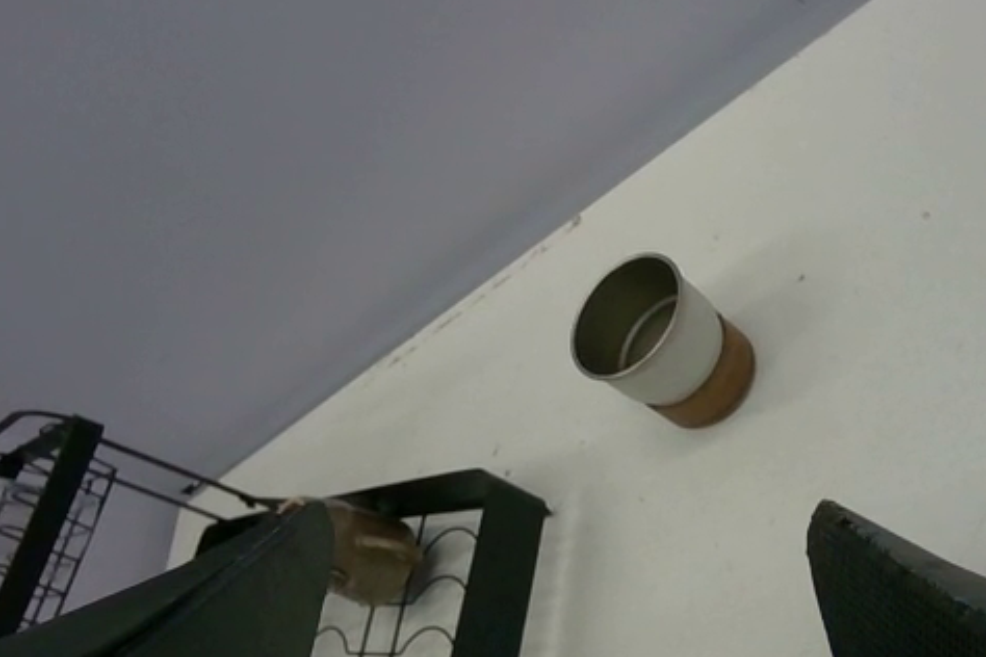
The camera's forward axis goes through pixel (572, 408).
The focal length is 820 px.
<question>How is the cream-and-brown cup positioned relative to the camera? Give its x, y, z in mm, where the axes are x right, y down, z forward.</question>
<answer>[62, -15, 444]</answer>
